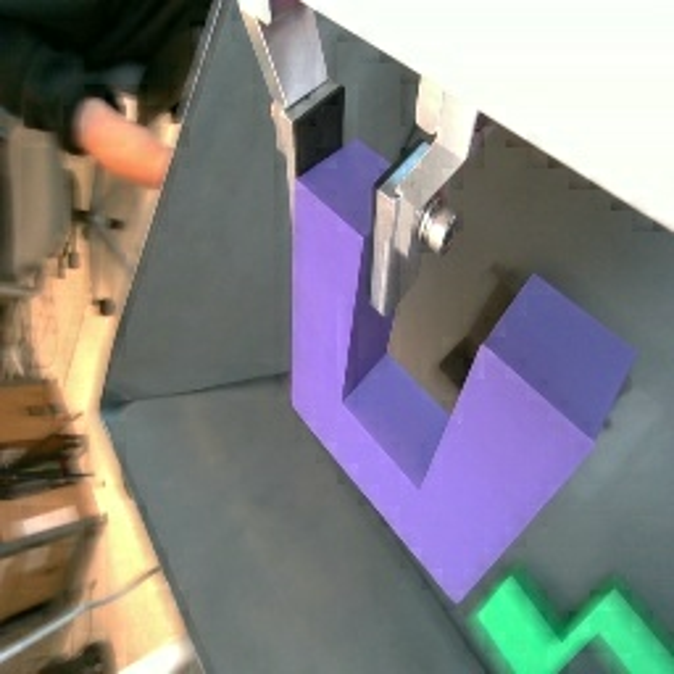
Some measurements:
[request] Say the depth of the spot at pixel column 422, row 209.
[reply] approximately 10.7 centimetres
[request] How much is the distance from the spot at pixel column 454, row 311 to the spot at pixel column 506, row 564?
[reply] approximately 18.3 centimetres
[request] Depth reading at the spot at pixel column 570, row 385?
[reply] approximately 10.1 centimetres
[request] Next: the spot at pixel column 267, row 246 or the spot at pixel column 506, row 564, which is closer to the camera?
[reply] the spot at pixel column 506, row 564
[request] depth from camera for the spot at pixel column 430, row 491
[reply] approximately 14.5 centimetres
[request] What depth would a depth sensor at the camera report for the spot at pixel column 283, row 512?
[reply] approximately 45.2 centimetres
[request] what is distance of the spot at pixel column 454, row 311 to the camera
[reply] approximately 40.8 centimetres
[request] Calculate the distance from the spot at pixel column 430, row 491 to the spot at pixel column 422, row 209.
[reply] approximately 7.7 centimetres
